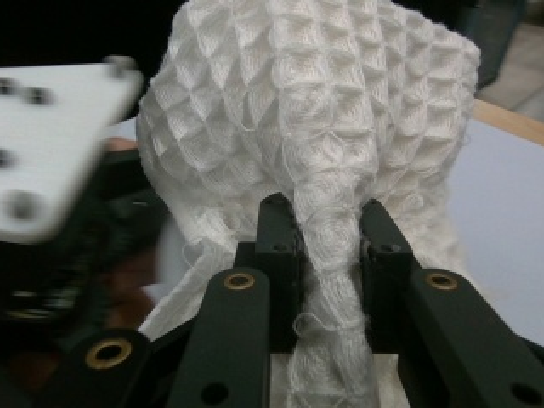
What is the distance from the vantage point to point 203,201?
119 mm

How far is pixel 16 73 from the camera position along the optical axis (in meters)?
0.089

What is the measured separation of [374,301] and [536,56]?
2734 millimetres

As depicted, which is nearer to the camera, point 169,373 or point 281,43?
point 169,373

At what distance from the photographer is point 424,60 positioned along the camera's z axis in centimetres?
11.8

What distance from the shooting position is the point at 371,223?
0.283 feet

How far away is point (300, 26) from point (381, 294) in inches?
2.62

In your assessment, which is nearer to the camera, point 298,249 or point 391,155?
point 298,249

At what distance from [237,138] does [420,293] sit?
5.9 centimetres

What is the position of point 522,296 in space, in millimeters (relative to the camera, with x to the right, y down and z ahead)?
(178, 66, 252)

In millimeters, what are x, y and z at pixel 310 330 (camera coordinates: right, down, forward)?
(8, 27, 80)

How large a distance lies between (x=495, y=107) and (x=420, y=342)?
504mm

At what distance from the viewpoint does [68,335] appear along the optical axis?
0.111 m

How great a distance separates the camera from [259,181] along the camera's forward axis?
10.4cm

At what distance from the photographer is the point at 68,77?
0.094 m

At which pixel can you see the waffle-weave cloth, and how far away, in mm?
(303,128), 88 mm

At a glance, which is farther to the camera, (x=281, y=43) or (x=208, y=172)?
(x=208, y=172)

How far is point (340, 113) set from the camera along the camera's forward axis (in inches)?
3.52
